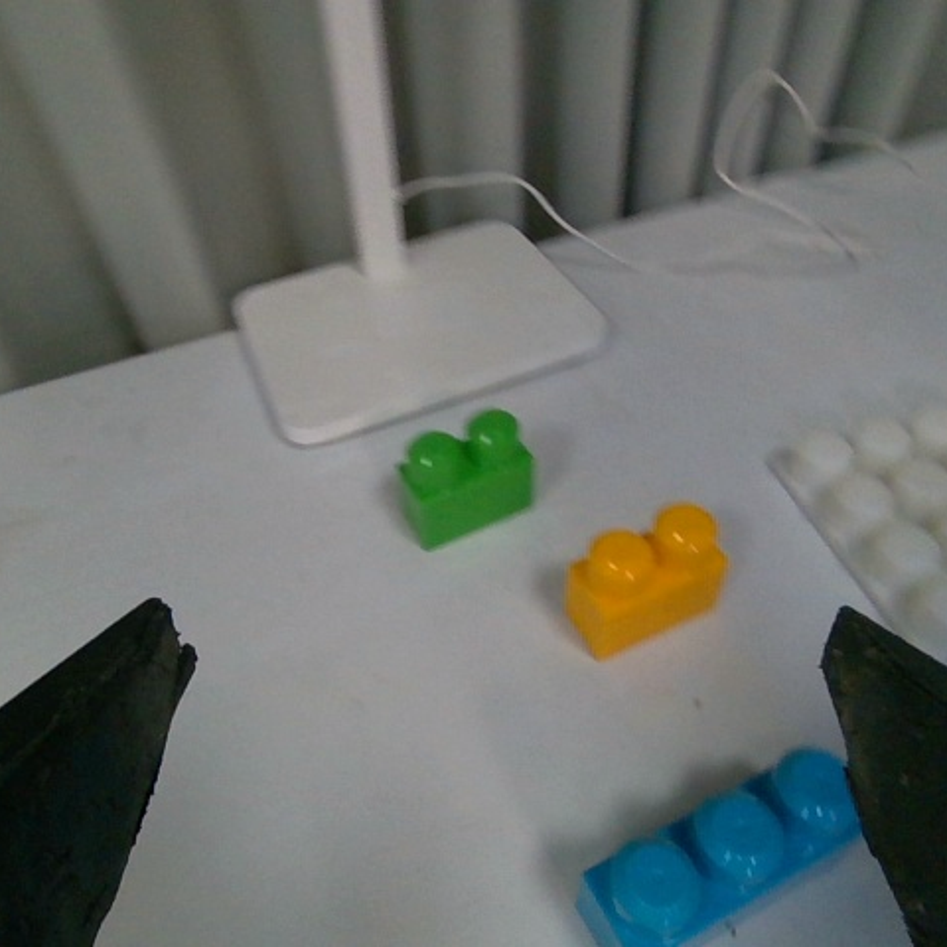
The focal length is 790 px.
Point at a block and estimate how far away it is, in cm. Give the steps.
Pixel: (638, 582)
Edge pixels: (569, 613), (717, 542)
Size in pixels = sqrt((717 - 569)**2 + (613 - 542)**2) = 164 px
Real size ~ 7.5 cm
Distance = focal length * real size / size in pixels = 790 * 7.5 / 164 = 36.1 cm
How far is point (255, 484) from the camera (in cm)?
48.1
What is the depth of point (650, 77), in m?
0.62
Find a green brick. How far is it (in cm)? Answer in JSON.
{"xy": [462, 484], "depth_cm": 40.5}
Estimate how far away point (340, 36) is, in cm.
45.3
